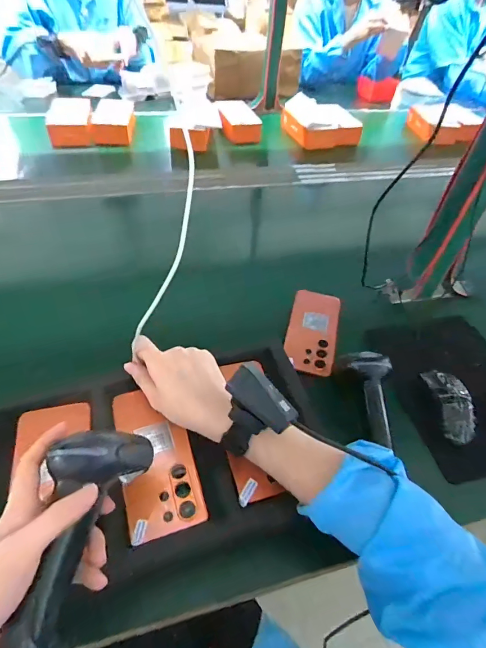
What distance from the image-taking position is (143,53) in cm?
132.5

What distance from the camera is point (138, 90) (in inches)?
49.49

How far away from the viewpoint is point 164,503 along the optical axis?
38.5cm

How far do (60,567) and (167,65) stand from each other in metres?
1.509

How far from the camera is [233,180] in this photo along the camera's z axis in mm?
1195

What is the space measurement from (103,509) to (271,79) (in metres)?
1.320

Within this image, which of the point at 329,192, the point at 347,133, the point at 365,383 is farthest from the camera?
the point at 329,192

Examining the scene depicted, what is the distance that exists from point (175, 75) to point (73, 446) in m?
1.405

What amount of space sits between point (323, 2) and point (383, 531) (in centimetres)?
177.5

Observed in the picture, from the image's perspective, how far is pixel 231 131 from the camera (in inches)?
41.95

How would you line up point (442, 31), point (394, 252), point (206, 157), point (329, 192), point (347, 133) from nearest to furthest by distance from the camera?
point (394, 252) → point (347, 133) → point (206, 157) → point (329, 192) → point (442, 31)

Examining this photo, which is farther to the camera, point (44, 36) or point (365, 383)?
point (44, 36)

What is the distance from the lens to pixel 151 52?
4.348 feet

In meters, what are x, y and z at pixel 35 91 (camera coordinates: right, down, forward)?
(-0.717, -0.803, 1.293)

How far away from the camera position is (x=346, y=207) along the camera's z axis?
1301 millimetres

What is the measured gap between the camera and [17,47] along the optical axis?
1.210 meters

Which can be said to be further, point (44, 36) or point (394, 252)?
point (44, 36)

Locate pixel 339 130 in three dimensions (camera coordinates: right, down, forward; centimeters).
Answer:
(27.0, -54.1, 104.9)

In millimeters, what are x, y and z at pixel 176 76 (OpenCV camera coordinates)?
(-232, -868, 1315)

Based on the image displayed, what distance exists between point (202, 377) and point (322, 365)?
22.4 cm

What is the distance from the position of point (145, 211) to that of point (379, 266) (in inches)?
32.73

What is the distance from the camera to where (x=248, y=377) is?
358mm

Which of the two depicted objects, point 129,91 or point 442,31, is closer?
point 129,91
